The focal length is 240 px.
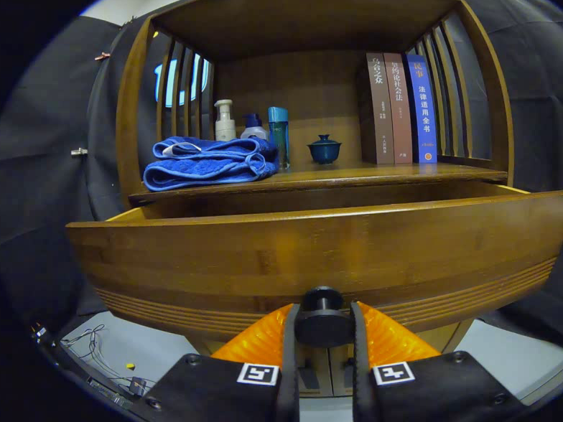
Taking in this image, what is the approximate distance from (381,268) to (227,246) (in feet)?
0.323

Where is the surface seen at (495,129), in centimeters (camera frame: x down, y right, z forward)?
(-13.0, 28.1, 19.8)

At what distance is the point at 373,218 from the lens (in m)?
0.128

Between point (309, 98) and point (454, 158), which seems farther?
point (309, 98)

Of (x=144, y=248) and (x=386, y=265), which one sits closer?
(x=386, y=265)

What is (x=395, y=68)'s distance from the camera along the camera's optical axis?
333mm

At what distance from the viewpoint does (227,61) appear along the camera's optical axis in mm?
523

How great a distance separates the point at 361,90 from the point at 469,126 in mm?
256

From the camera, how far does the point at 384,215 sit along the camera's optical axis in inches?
4.99

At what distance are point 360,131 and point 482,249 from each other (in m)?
0.465

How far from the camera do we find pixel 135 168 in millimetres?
296

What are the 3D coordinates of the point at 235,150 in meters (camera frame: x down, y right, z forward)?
(-0.094, -0.065, 0.310)

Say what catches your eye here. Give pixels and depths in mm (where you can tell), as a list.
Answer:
- round dark knob [322, 317]: 109 mm
- bench [365, 171]
- folded blue towel [210, 162]: 288 mm
- smaller bottle [253, 129]: 469 mm
- white pump bottle [225, 120]: 452 mm
- drawer [322, 255]: 137 mm

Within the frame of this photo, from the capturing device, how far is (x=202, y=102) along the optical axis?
0.533 m

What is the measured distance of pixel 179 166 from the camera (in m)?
0.283

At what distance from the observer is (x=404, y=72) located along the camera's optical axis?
34.0 cm

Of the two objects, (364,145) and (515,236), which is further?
(364,145)

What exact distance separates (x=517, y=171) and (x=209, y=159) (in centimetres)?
94.6
